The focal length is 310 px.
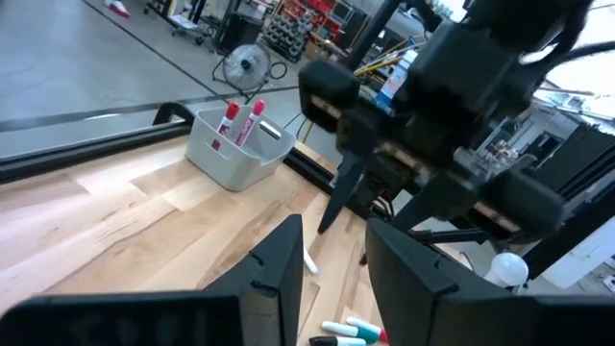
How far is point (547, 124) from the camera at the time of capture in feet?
13.190

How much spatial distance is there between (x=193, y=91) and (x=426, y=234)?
9.102 ft

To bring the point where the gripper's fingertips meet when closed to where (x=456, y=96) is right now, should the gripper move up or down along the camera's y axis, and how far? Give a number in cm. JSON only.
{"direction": "up", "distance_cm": 6.1}

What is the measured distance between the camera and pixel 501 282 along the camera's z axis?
56.1cm

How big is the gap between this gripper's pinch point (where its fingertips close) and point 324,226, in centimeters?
9.4

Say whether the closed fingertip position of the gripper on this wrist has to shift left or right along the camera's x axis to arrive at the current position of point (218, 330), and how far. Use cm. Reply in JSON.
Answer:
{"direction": "left", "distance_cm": 2.1}

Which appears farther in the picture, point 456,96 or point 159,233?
point 159,233

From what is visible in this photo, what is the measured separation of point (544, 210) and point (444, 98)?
8.6cm

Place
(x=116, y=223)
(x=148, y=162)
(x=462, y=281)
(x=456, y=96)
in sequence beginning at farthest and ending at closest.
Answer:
(x=148, y=162) > (x=116, y=223) > (x=456, y=96) > (x=462, y=281)

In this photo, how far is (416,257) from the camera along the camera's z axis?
0.248 ft

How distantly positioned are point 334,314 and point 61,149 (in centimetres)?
41.8

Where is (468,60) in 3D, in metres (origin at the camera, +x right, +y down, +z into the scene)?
(0.081, -0.060, 0.159)

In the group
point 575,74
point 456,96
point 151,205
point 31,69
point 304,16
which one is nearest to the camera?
point 456,96

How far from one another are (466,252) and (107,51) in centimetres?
308.6

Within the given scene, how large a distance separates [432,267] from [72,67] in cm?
280.0

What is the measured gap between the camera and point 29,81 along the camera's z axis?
1.813m

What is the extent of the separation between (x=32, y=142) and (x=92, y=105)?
554mm

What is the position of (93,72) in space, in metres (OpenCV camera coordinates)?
(-1.594, -0.761, 2.268)

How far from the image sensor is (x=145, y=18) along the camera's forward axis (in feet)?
12.734

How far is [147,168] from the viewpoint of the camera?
46.8 centimetres

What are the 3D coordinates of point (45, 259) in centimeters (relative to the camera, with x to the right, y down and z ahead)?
(-25.1, 8.0, 29.2)

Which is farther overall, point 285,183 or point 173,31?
point 173,31

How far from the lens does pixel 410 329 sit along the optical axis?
0.237ft

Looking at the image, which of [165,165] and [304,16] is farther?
[304,16]

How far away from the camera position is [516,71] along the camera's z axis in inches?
6.14

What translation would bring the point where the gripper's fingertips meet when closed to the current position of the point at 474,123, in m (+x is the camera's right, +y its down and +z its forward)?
(0.084, -0.049, 0.069)

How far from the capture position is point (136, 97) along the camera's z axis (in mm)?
2312
